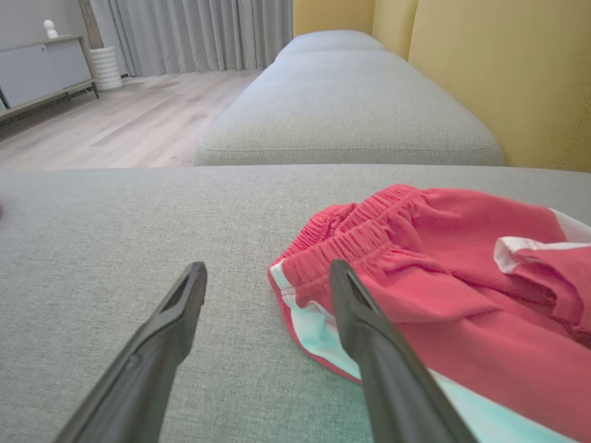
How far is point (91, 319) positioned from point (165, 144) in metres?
1.562

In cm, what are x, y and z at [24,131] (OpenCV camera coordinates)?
(-186.6, -63.3, 192.3)

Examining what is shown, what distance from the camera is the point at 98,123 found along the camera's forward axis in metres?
1.955

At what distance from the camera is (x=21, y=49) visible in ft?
6.009

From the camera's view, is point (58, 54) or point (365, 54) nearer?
point (365, 54)

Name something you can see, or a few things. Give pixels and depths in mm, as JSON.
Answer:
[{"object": "red shorts", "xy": [484, 277], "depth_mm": 176}, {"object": "yellow backrest", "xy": [515, 80], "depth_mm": 569}]

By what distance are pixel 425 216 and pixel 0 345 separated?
0.272 m

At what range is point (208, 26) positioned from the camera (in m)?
3.205

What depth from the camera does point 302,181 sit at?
1.089 feet

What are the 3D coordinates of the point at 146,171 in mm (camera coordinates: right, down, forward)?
(-194, -66, 383)

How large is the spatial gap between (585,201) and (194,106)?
2.247 m

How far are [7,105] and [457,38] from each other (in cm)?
244.0

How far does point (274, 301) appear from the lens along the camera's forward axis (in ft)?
0.605

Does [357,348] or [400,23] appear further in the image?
[400,23]

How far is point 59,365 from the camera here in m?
0.146

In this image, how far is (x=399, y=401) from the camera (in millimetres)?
64

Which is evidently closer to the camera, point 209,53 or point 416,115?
point 416,115

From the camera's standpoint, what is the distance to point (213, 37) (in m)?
3.260
